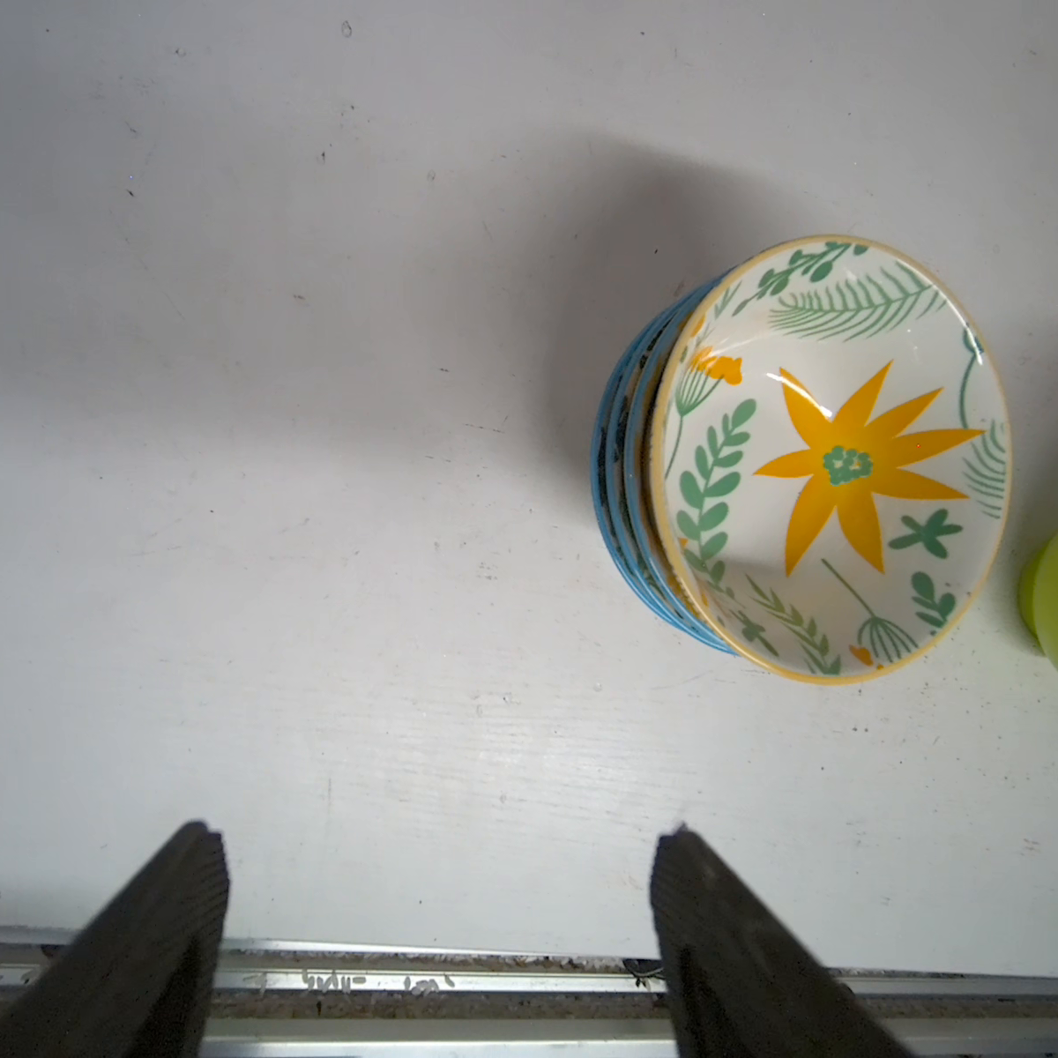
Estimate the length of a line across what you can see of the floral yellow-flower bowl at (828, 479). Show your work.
Physical span ≈ 12.0 cm
Edge pixels: (760, 255), (897, 665)
Apparent span = sqrt((897 - 760)^2 + (665 - 255)^2) = 432 px
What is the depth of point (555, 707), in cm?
25.9
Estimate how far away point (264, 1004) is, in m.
0.246
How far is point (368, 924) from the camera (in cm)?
25.0
